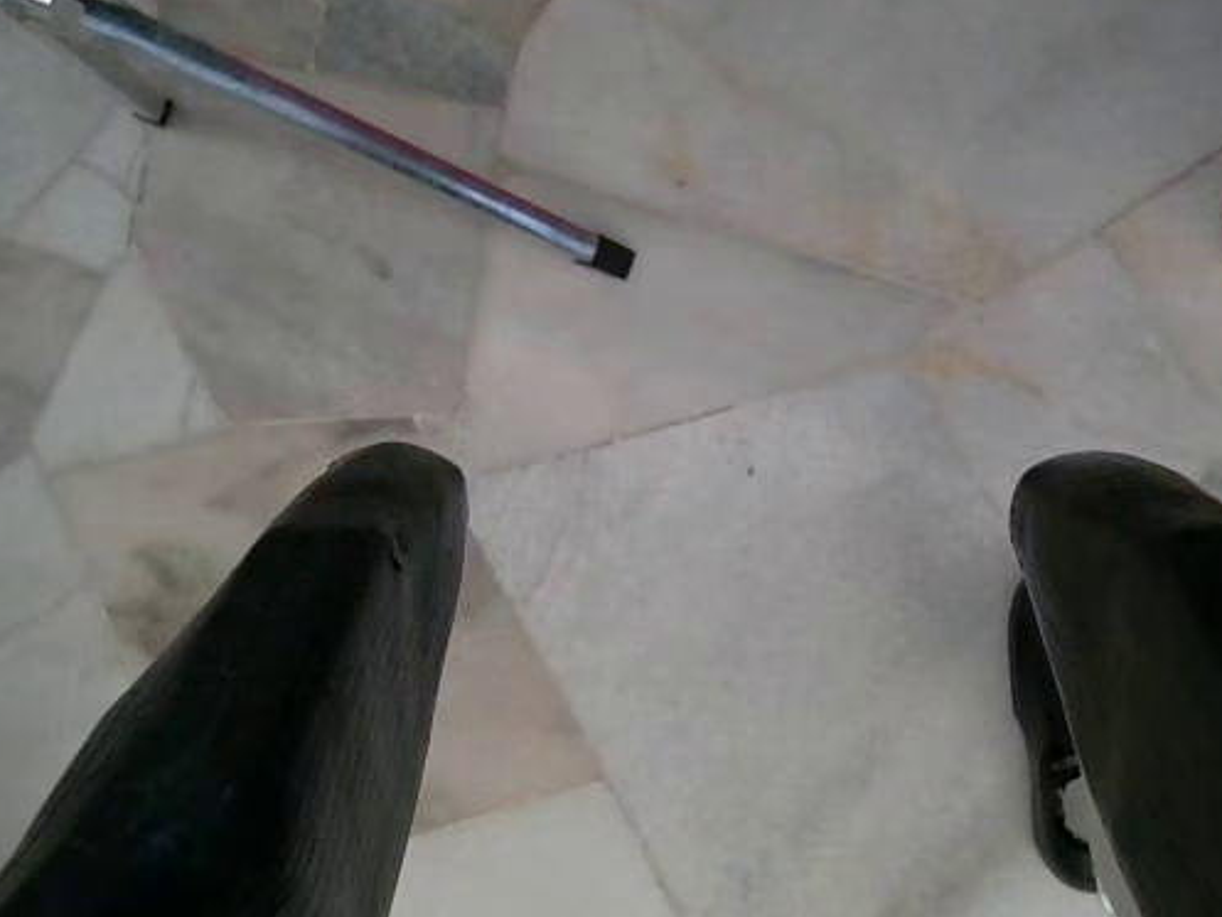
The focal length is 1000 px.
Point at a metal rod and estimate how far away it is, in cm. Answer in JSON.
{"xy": [114, 20], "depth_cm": 45.8}
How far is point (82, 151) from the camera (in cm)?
79.7
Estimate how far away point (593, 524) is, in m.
0.68
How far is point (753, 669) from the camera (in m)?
0.65
